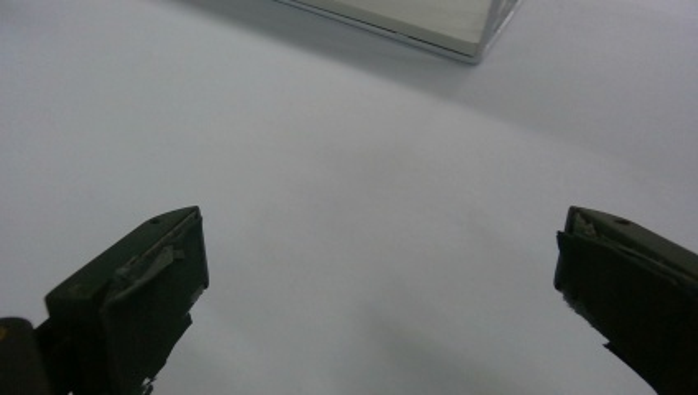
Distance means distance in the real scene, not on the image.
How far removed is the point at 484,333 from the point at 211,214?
0.466 ft

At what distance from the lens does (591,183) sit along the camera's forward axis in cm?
19.0

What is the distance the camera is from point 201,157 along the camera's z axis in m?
0.209

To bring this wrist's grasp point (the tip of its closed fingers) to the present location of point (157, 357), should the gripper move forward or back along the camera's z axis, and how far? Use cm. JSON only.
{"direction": "back", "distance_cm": 4.6}

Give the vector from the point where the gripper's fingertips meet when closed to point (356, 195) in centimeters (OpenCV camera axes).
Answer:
(-0.5, -0.8, 7.9)

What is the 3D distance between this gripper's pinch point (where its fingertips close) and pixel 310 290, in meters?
0.067

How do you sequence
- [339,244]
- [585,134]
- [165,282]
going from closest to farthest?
[165,282]
[339,244]
[585,134]

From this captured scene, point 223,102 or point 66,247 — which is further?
point 223,102

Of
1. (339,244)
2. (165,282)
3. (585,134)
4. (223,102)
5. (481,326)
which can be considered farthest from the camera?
(223,102)

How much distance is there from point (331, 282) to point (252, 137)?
0.344ft

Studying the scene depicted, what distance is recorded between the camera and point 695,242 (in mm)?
168

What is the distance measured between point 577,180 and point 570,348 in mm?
91

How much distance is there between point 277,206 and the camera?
0.189 m

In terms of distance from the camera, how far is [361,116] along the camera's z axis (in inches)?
8.89

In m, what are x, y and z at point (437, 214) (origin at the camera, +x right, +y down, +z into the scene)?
(0.045, 0.009, 0.183)

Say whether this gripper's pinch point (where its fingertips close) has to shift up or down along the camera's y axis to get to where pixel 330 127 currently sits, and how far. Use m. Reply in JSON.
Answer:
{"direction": "up", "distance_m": 0.049}

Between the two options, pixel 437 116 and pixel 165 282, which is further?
pixel 437 116

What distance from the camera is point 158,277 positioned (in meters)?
0.068

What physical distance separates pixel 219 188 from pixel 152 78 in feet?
0.390

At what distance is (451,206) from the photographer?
0.608 feet

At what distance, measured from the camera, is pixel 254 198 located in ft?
0.631

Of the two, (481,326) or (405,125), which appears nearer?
(481,326)

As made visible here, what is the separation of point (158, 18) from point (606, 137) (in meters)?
0.343

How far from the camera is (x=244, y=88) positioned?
24.4 cm

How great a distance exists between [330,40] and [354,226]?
166mm

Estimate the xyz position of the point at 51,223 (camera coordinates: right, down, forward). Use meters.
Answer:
(-0.155, 0.014, 0.185)

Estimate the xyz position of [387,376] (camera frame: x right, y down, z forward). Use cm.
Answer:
(1.6, 7.1, 14.2)
